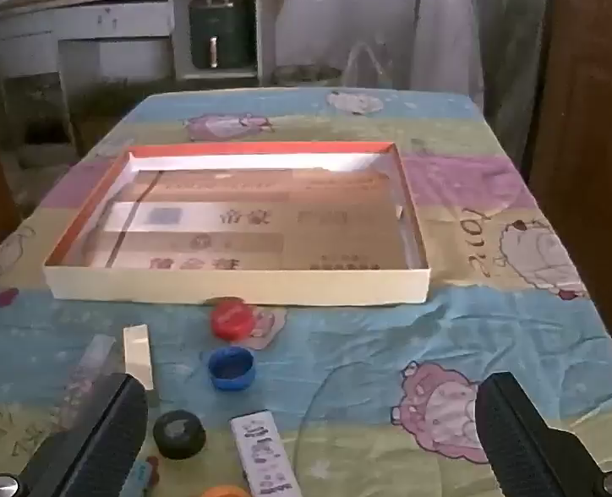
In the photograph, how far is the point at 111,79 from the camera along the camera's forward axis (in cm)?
214.0

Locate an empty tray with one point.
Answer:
(413, 244)

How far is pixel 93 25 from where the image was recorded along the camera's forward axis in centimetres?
175.2

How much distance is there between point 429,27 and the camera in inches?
60.37

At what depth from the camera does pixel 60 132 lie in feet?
6.889

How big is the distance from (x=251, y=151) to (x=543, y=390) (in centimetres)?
38.8

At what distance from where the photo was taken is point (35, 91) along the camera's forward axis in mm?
1986

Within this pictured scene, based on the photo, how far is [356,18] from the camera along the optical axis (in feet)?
7.078

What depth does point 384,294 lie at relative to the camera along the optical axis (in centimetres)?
38.0

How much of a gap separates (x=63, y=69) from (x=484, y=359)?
2081 mm

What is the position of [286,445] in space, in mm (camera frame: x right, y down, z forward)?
(-11, 114, 287)

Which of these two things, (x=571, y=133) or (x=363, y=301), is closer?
(x=363, y=301)

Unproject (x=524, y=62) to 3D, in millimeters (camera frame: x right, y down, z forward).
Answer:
(711, -603, 1522)

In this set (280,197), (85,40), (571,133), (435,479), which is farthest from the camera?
(85,40)

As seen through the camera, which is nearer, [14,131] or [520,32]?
[520,32]

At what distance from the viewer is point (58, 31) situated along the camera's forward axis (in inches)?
69.82

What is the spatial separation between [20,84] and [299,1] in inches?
50.78

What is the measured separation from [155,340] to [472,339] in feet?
0.741
